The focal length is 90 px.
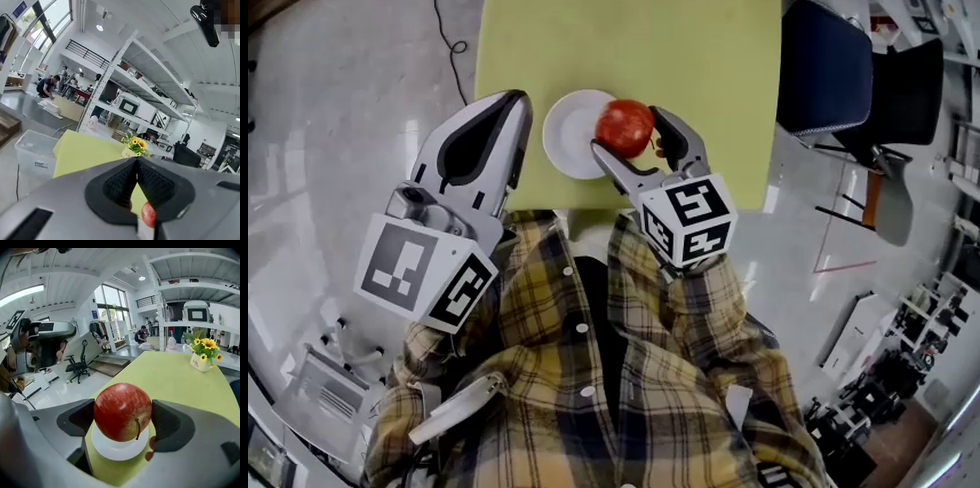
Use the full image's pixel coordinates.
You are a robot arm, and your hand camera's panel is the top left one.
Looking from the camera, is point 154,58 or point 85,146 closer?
point 85,146

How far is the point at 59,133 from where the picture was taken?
140.0cm

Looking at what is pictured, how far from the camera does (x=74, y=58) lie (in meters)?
5.24

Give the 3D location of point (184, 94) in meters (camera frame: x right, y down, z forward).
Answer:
(1.237, -0.490, 1.416)

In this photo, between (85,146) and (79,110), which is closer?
(85,146)

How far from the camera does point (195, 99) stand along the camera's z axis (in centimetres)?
155.5

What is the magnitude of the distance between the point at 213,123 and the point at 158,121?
128.58 inches

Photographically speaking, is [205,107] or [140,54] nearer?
[140,54]

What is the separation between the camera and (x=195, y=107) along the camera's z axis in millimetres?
1589

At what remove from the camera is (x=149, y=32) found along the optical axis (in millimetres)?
1241

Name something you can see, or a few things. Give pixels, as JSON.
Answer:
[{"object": "clear storage box", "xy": [34, 149]}, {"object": "apple", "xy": [149, 214]}]

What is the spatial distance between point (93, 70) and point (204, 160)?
28.788 ft

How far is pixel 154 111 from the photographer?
4.16 m

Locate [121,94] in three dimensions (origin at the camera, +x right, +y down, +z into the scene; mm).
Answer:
(19, -337, 1149)

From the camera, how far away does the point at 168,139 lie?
2.12 meters

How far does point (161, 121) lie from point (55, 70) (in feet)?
26.64

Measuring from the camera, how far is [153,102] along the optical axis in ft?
5.08

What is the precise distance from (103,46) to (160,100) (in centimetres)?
678.0
